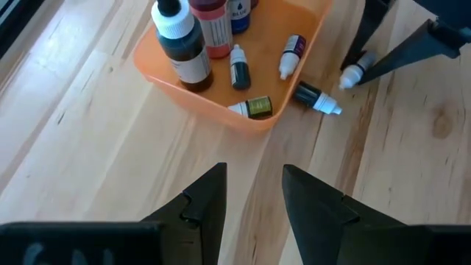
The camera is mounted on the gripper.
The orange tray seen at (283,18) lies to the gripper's right.
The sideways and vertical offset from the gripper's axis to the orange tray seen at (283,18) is 43mm right and 89mm up.
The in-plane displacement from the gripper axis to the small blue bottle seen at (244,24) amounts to 3mm left and 80mm up.
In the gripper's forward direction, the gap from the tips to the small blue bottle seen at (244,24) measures 189mm.
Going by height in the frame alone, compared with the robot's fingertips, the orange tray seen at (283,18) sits higher.
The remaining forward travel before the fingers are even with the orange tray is 210mm.
